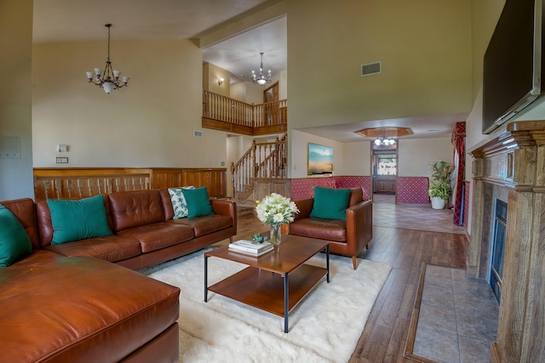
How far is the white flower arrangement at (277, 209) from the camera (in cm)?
238.7
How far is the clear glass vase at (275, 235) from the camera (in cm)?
249.8
